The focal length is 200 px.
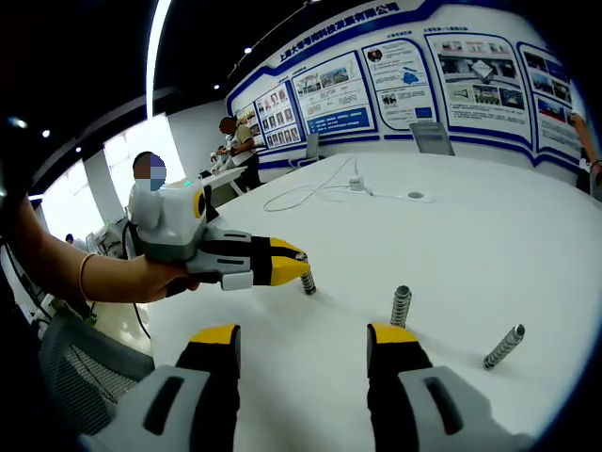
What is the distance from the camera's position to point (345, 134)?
2.31 metres

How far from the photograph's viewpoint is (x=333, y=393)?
0.13 meters

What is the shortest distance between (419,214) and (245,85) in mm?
4223

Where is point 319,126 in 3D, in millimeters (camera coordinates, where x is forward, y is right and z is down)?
(2538, 210, -1524)

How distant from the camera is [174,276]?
165 mm

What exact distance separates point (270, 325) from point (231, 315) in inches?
2.53

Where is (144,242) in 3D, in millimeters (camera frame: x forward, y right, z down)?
(142, -151, 9)

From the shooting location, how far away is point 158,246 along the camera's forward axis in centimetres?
14.5

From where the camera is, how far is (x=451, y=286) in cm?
18.5

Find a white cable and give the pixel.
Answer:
(310, 194)

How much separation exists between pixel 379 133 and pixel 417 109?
22.42 inches

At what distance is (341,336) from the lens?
0.596 ft

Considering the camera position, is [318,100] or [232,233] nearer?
[232,233]

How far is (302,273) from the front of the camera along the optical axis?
0.706 ft

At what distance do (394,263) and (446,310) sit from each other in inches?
4.11

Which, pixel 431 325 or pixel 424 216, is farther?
pixel 424 216

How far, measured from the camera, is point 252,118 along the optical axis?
3482 mm

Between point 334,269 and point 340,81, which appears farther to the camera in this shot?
point 340,81
